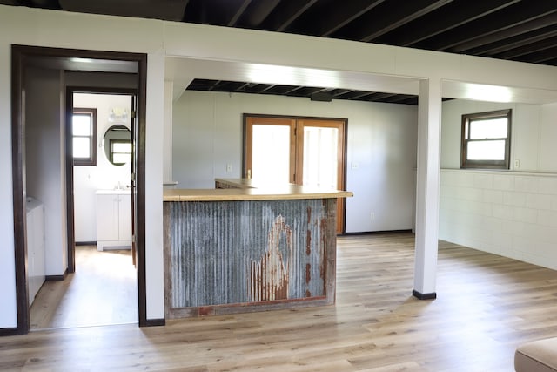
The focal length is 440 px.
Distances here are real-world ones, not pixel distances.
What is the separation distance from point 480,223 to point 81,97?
19.8 feet

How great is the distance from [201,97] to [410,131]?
3.68 metres

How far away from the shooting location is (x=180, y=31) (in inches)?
127

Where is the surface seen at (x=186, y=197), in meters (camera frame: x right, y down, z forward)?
(-0.69, 0.08, 3.27)

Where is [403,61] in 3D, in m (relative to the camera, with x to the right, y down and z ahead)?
(1.12, -1.12, 3.91)

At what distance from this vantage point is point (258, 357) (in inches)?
109

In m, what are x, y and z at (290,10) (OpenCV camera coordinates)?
(0.09, -1.27, 3.16)

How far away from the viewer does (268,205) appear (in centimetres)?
362

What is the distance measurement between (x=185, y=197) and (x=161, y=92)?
0.79m

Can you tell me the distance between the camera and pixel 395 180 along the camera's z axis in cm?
761

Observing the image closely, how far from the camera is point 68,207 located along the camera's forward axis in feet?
15.2

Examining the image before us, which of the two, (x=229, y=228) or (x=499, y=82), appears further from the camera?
(x=499, y=82)

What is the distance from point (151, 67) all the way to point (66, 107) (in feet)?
6.31

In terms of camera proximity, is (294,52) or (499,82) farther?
(499,82)

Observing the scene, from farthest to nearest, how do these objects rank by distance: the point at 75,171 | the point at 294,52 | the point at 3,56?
the point at 75,171
the point at 294,52
the point at 3,56

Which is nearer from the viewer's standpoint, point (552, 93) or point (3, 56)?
point (3, 56)

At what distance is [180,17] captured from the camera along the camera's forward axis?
306 centimetres

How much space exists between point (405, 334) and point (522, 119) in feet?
13.0

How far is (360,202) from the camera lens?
7.39 metres

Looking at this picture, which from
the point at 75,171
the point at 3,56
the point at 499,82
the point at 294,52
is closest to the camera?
the point at 3,56

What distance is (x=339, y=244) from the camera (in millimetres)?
6598

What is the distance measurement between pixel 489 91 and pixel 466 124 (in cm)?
226

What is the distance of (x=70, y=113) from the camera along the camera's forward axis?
4590 mm
